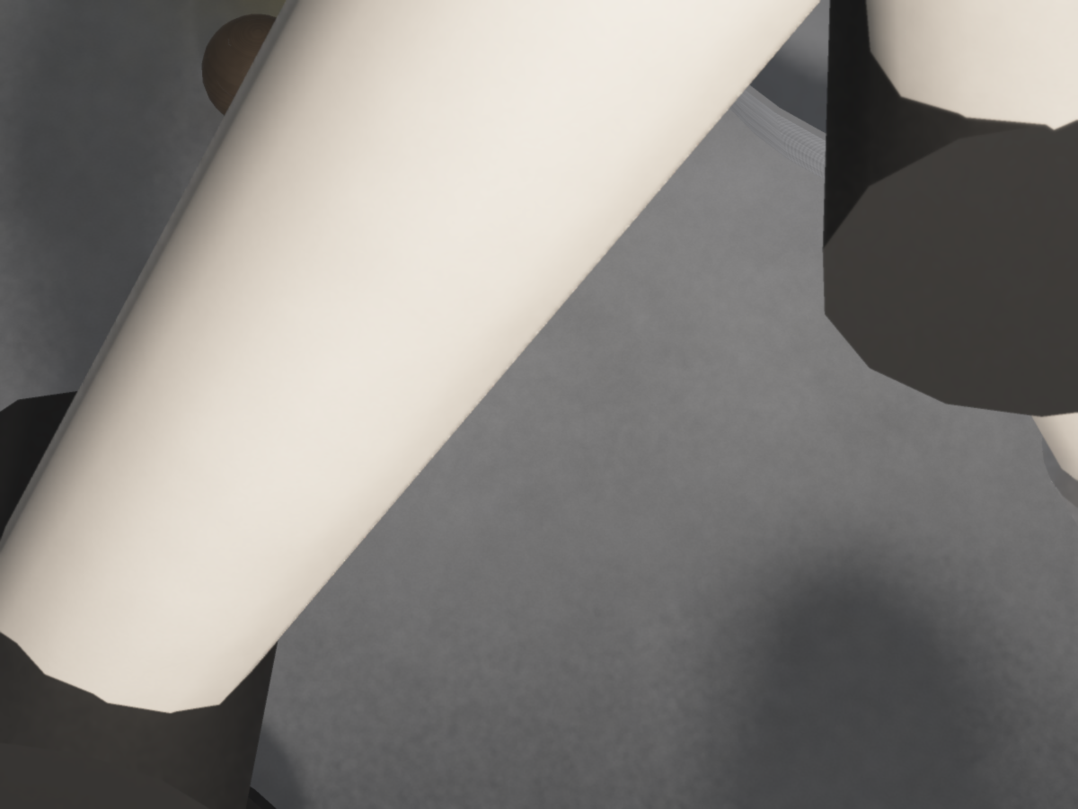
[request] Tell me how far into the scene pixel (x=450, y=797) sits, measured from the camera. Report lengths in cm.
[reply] ~61.1 cm.
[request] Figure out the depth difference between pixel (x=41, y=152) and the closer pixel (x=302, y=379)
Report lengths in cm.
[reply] ~44.2 cm.
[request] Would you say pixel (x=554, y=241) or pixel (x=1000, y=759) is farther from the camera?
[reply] Pixel (x=1000, y=759).
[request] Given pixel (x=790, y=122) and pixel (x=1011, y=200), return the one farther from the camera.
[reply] Pixel (x=790, y=122).
